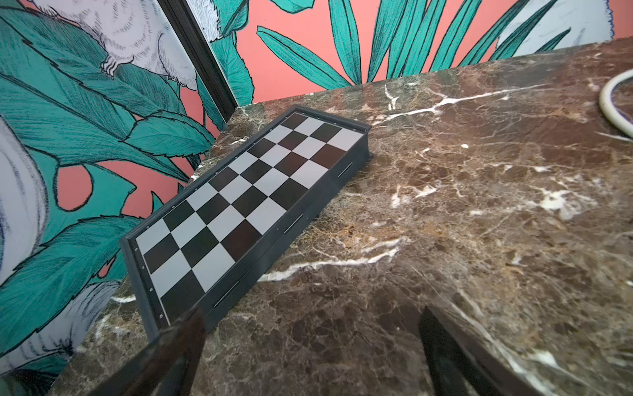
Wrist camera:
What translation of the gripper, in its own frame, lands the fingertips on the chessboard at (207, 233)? left: 93 millimetres, down: 33 millimetres and forward: 101 millimetres
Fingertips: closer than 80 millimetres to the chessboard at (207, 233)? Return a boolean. false
